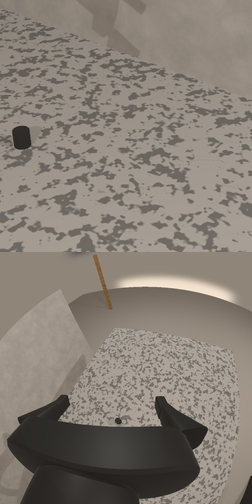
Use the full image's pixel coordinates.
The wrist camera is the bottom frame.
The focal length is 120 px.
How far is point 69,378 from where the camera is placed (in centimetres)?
73.8

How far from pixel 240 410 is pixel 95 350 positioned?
2.17 m

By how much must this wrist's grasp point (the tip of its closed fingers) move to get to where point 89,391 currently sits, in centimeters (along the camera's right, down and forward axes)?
(-11.0, 2.1, 27.0)

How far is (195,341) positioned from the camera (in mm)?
429

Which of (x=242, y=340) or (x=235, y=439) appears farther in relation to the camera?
(x=242, y=340)

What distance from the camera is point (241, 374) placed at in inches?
40.66

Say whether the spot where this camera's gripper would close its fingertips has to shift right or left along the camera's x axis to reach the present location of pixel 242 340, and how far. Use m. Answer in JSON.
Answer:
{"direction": "right", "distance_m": 2.214}

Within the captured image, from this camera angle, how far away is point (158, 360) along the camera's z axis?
0.41m

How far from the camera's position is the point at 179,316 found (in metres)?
1.91

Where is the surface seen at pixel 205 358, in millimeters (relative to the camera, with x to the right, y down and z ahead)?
(305, -76, 375)

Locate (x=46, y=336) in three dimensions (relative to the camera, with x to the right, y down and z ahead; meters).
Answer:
(-0.426, -0.218, 0.492)

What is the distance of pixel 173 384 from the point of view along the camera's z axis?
0.35 m

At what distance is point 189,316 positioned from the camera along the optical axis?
1875 mm

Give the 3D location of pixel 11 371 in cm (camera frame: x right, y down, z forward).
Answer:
(-53.0, -3.0, 35.3)

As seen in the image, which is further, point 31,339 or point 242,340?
point 242,340

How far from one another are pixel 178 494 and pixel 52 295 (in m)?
0.94

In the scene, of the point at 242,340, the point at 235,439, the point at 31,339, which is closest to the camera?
the point at 235,439

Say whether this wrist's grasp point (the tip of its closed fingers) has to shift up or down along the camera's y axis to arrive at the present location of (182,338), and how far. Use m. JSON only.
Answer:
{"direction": "up", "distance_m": 0.200}

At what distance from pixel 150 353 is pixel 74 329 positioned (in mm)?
529

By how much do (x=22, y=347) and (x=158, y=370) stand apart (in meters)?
0.61

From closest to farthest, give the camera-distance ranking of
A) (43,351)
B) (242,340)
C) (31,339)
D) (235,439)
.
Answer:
1. (235,439)
2. (31,339)
3. (43,351)
4. (242,340)

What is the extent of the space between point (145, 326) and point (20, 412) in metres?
2.01

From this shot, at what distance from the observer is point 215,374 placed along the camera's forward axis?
33.0 cm

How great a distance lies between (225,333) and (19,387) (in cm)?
273.8

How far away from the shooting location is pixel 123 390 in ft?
1.22

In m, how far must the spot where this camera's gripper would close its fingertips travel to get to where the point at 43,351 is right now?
0.59

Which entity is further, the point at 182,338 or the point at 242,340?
the point at 242,340
